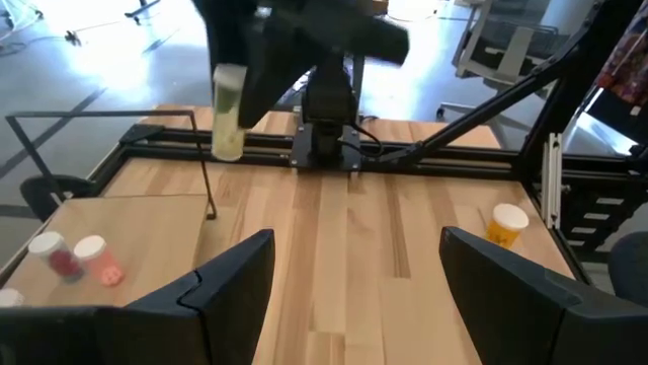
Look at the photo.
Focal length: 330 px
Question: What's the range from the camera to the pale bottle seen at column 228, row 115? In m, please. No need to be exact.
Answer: 0.22 metres.

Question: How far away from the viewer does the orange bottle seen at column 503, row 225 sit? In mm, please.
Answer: I'd estimate 438 millimetres.

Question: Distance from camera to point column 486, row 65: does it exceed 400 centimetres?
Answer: No

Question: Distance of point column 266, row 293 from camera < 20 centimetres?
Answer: Yes

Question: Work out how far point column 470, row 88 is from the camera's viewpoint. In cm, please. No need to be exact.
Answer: Its depth is about 263 centimetres.

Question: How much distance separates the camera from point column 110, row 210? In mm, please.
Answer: The camera is 444 millimetres from point column 110, row 210.

